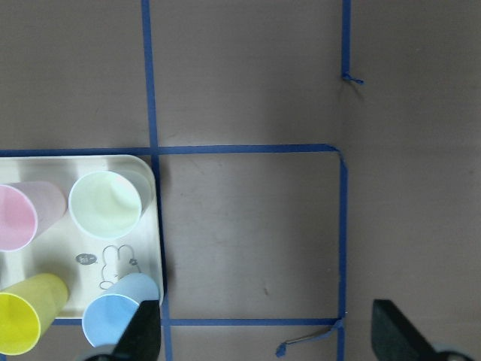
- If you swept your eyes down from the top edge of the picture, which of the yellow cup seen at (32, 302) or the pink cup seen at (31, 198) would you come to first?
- the pink cup
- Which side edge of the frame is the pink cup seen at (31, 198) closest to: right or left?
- left
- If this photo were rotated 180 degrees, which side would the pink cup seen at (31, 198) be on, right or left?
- right
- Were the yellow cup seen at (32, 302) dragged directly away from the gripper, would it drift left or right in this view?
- left
